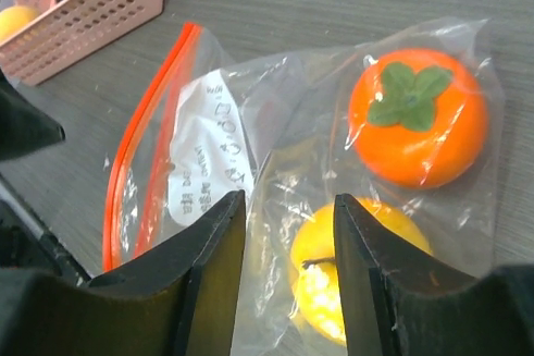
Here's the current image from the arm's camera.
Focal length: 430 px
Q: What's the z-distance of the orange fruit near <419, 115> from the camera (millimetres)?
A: 234 mm
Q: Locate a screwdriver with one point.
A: I can't see the screwdriver here.
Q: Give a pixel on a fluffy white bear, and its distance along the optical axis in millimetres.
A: I don't see the fluffy white bear anywhere in the frame.
